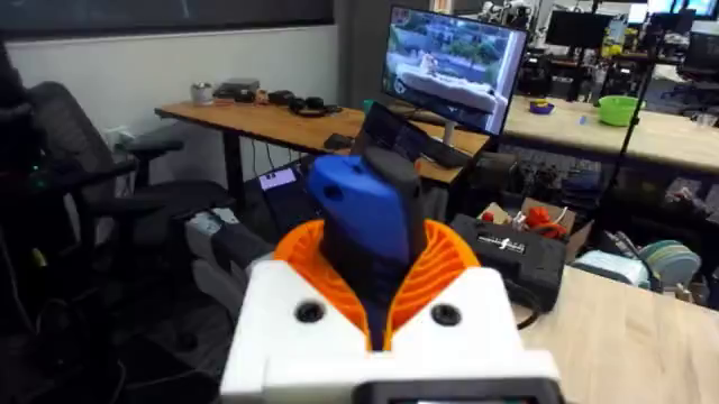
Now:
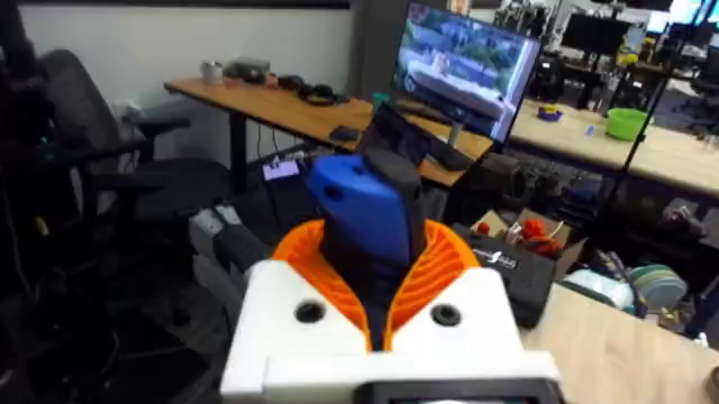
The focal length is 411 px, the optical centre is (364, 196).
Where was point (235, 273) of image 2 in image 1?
[236, 271]
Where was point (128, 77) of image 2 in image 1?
[119, 106]
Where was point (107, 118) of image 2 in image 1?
[99, 146]
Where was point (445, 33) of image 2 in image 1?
[430, 33]
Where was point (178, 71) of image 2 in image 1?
[167, 96]
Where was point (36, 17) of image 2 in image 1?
[24, 52]
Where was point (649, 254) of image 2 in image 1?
[657, 236]
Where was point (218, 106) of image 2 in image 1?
[210, 125]
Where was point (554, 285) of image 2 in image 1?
[566, 267]
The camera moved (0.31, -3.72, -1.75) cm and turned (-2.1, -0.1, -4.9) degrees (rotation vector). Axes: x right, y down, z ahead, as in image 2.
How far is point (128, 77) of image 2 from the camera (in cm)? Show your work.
Same point in image 1: (119, 106)
Lens distortion: small
Corrected for the turn = (119, 106) rotated by (2.1, 0.1, 4.9) degrees = (127, 69)
Disparity in y = 69 - 77 = -8 px, too small to triangulate
Depth by eye: about 212.2 cm
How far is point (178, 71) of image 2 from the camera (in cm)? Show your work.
Same point in image 1: (167, 96)
Lens distortion: small
Corrected for the turn = (167, 96) rotated by (2.1, 0.1, 4.9) degrees = (176, 63)
Disparity in y = 63 - 71 = -8 px, too small to triangulate
Depth by eye: about 233.8 cm
